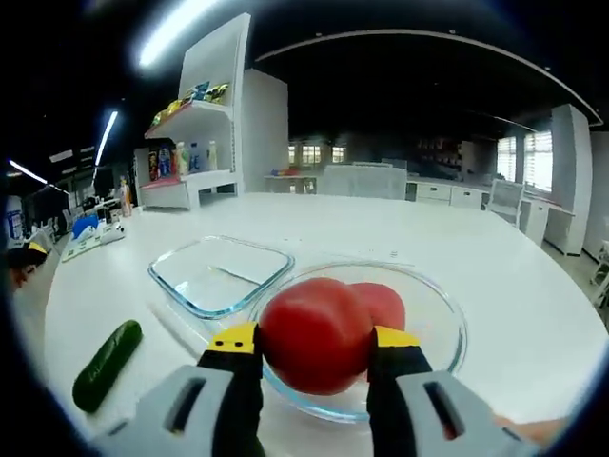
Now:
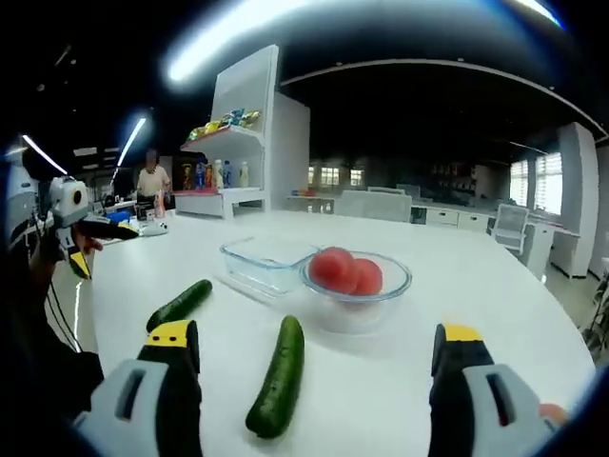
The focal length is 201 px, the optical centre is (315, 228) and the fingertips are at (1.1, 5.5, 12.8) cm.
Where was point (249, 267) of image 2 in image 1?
[178, 300]
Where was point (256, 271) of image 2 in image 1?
[184, 311]
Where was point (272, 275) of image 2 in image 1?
[201, 325]
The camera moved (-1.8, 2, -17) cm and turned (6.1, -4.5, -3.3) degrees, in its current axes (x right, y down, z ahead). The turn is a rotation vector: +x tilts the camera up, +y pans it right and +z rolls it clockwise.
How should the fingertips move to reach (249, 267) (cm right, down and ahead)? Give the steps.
Same point in image 1: (178, 300)
Lens distortion: too large to triangulate
Depth by eye ≈ 33.9 cm
Right of the camera ≈ -11.6 cm
Down from the camera ≈ 6.8 cm
From the fingertips = (right, down, depth) - fingertips = (-11.6, 6.8, 33.9) - (1.1, 5.5, 12.8) = (-12.7, 1.3, 21.1) cm
Between the fingers? no
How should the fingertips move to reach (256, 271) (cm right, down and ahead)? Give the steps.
Same point in image 1: (184, 311)
Lens distortion: too large to triangulate
Depth by eye ≈ 33.5 cm
Right of the camera ≈ -10.3 cm
Down from the camera ≈ 7.5 cm
From the fingertips = (right, down, depth) - fingertips = (-10.3, 7.5, 33.5) - (1.1, 5.5, 12.8) = (-11.4, 2.0, 20.7) cm
Between the fingers? no
